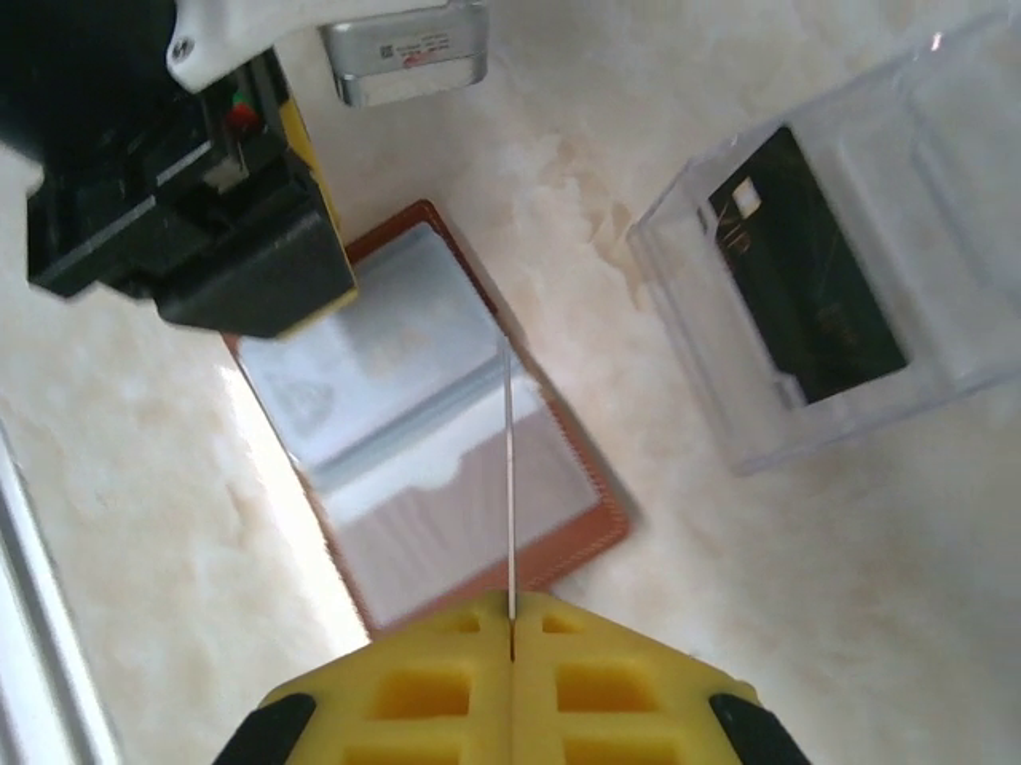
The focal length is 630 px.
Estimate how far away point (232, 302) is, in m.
0.186
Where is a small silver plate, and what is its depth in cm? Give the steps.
Pixel: (407, 56)
Edges: (330, 69), (487, 38)
Span in the image = √((487 − 330)² + (69 − 38)²) = 160 px
True span ≈ 4.1 cm
Distance from the camera = focal length × true span ÷ span in the image = 630 × 4.1 ÷ 160 = 16.1 cm
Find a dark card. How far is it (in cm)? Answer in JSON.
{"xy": [806, 271], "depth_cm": 20.5}
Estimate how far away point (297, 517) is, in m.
0.254
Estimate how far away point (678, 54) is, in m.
0.263
